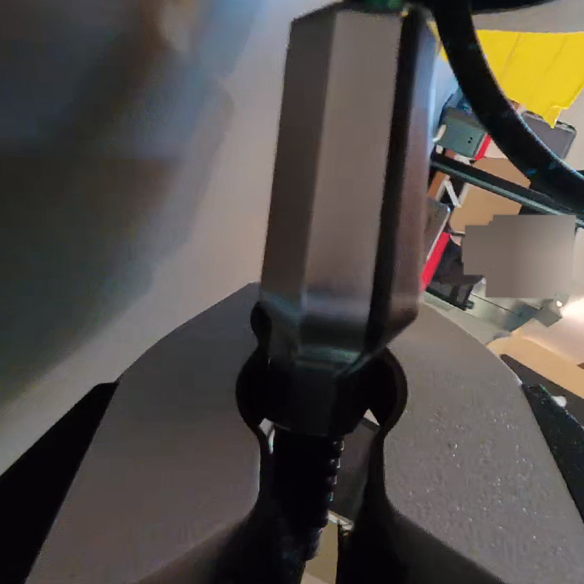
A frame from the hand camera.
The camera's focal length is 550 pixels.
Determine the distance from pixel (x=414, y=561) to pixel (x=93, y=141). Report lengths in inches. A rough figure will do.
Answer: 3 in
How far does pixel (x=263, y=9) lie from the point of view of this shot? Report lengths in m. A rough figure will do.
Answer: 0.13 m
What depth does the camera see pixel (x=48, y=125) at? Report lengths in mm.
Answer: 85 mm
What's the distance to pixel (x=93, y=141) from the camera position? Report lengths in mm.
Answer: 96 mm
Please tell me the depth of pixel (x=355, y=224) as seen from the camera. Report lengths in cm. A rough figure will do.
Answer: 6 cm
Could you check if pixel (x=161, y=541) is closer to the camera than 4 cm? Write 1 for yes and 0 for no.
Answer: 0
